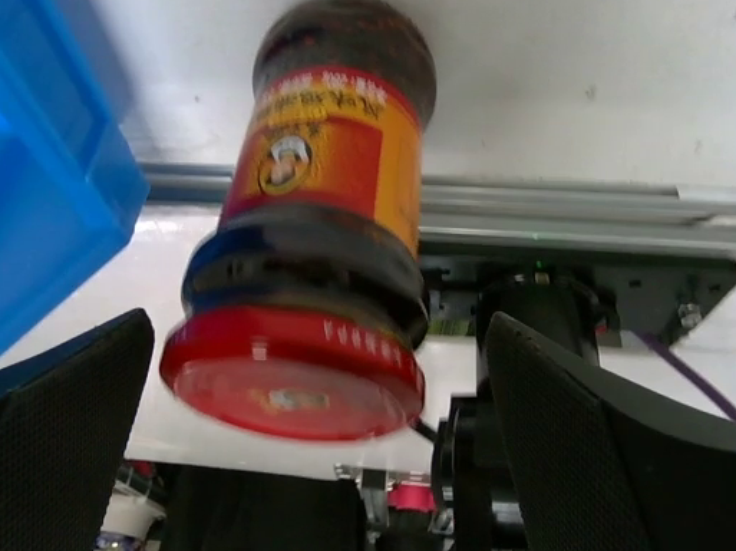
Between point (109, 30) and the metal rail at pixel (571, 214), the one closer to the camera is point (109, 30).
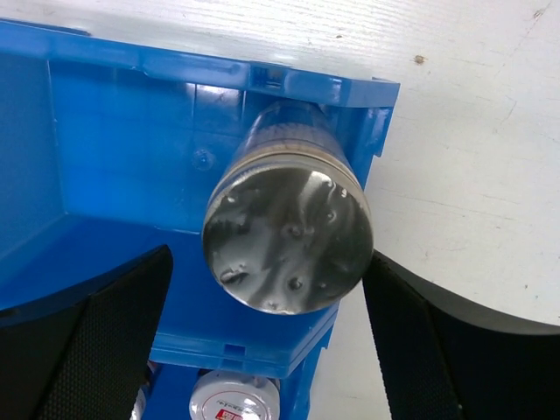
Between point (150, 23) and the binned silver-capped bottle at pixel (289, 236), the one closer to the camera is the binned silver-capped bottle at pixel (289, 236).
